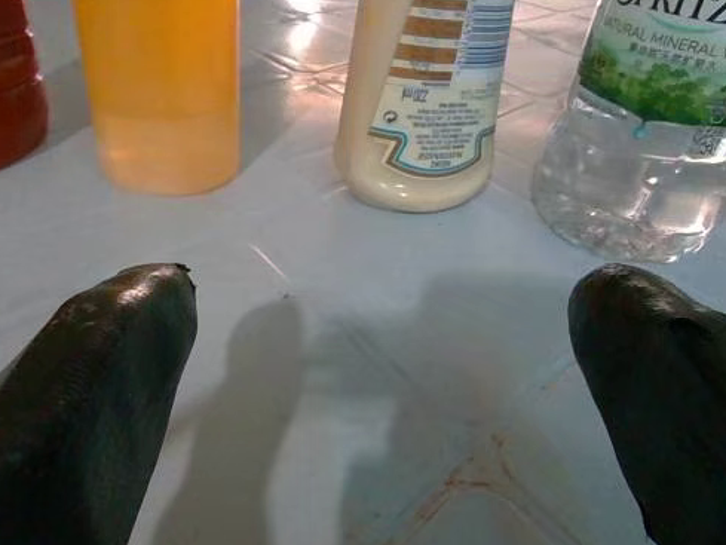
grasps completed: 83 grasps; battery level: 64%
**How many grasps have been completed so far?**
83 grasps

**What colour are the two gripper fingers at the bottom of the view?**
Black

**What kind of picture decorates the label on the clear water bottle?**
Green trees or foliage

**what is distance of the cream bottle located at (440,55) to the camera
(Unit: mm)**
approx. 186 mm

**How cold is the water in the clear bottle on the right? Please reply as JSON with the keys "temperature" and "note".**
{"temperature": null, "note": "The photo can't show how cold the water is."}

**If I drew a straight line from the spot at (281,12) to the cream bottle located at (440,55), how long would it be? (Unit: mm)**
approx. 287 mm

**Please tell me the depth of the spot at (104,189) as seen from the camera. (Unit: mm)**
approx. 215 mm

